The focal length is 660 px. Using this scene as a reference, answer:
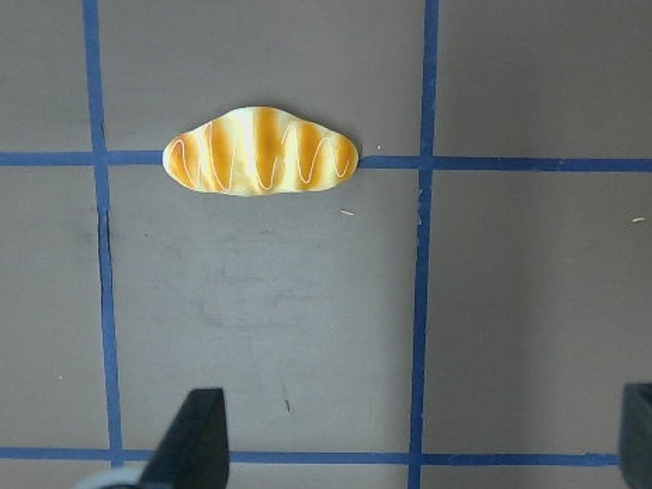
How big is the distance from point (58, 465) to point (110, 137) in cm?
27.1

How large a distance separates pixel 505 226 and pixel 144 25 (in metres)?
0.300

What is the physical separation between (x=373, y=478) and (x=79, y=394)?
244mm

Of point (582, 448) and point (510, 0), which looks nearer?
point (510, 0)

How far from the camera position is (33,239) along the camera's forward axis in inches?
20.24

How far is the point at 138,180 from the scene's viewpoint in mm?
500

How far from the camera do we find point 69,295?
521 millimetres

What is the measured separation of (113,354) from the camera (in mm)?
529

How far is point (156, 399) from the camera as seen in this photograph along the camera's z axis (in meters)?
0.534

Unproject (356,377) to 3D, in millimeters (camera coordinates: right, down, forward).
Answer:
(24, 105, 520)

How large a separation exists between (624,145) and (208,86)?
308mm

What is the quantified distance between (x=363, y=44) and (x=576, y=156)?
0.581ft

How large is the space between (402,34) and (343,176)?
0.110 meters

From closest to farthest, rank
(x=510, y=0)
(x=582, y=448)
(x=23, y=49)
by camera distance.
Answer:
(x=510, y=0)
(x=23, y=49)
(x=582, y=448)

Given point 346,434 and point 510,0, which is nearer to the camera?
point 510,0

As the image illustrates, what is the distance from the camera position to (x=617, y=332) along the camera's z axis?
49.9 centimetres

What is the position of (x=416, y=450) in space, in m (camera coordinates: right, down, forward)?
(0.073, 0.167, 0.529)

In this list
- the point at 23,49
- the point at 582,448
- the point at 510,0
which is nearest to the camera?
the point at 510,0

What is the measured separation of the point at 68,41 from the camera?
483 mm

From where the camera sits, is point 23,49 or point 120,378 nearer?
point 23,49

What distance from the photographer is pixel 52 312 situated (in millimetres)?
525

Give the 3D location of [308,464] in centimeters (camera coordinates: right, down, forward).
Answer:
(-1.4, 17.8, 53.7)

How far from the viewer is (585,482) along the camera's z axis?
0.526 meters
